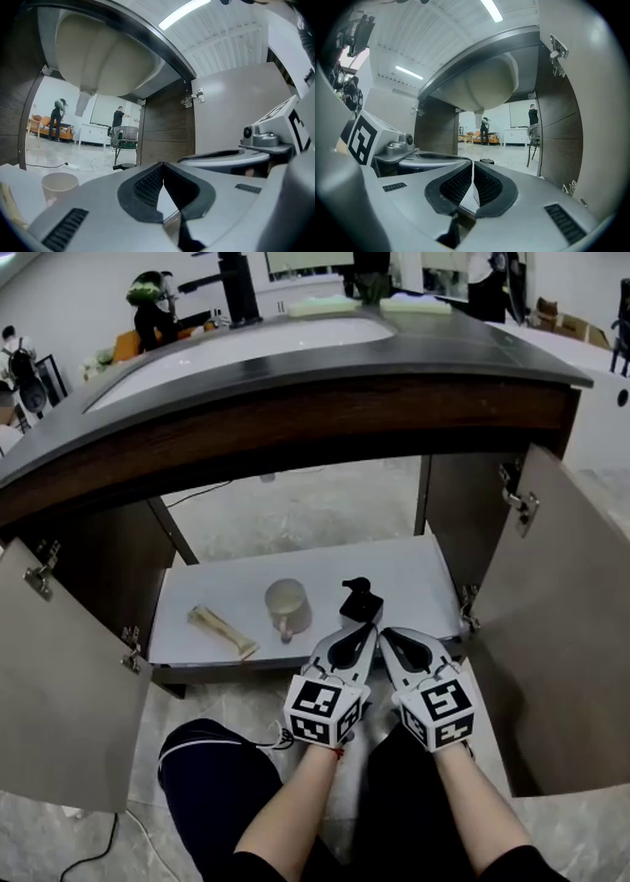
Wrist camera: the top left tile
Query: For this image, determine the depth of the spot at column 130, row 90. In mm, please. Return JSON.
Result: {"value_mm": 382}
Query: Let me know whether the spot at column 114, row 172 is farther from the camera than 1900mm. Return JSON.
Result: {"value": false}
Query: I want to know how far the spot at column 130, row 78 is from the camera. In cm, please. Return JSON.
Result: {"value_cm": 28.9}
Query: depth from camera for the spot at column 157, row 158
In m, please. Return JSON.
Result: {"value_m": 0.416}
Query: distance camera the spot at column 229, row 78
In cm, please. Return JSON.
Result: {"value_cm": 20.2}
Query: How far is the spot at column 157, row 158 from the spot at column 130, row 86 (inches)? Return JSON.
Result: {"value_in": 15.1}
